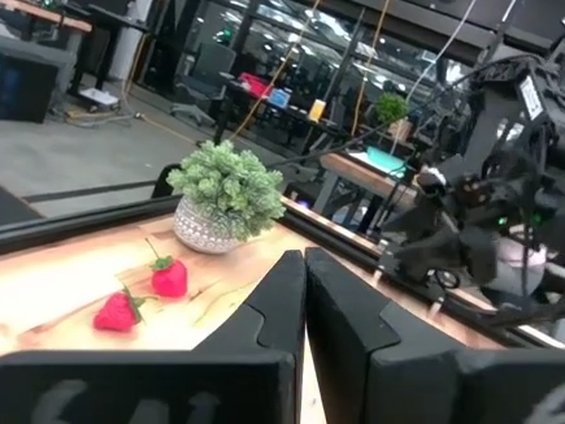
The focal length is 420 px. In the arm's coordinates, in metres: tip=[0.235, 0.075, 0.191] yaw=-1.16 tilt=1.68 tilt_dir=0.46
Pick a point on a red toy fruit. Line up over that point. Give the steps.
Red toy fruit: pixel (170, 278)
Where the gripper would land: below the image
Offset right in the image ≈ -0.042 m
Offset up in the image ≈ 0.297 m
Image right, in the arm's axes = (cos(yaw), sin(yaw)) = (cos(-1.16), sin(-1.16)) = (0.399, -0.917)
Image up, in the arm's axes = (-sin(yaw), cos(yaw)) = (0.917, 0.399)
Move = offset right × image right + offset up × image up = -0.042 × (0.399, -0.917) + 0.297 × (0.917, 0.399) = (0.256, 0.157) m
Goal = tip + move = (0.235, 0.075) + (0.256, 0.157) = (0.491, 0.232) m
Length of the move = √(0.256² + 0.157²) = 0.300 m
Lined up before moving (within 0.02 m)? 0.300 ≥ 0.02, so no
